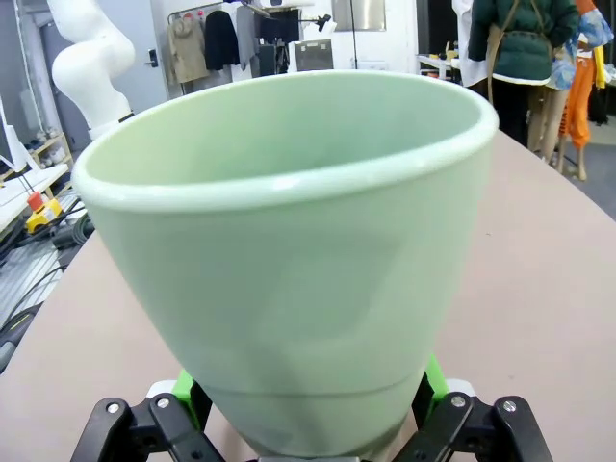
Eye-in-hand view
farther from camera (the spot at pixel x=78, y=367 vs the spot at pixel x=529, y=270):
the spot at pixel x=529, y=270
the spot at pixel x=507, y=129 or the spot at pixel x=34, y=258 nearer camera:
the spot at pixel x=34, y=258
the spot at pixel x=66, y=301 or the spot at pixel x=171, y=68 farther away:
the spot at pixel x=171, y=68
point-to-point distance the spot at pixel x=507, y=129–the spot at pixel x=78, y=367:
2.001 m
